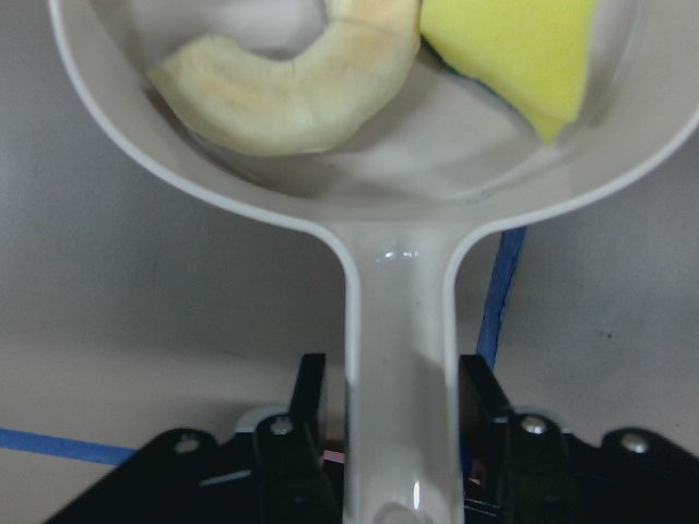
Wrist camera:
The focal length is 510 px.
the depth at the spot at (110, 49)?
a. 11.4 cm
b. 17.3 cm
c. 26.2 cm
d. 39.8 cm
b. 17.3 cm

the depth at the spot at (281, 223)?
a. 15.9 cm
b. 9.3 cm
a. 15.9 cm

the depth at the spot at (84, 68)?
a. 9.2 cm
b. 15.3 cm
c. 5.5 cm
b. 15.3 cm

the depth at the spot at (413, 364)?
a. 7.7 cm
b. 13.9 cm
b. 13.9 cm

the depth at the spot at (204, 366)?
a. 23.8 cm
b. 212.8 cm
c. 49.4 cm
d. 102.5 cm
a. 23.8 cm

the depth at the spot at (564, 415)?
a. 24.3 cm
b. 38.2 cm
a. 24.3 cm

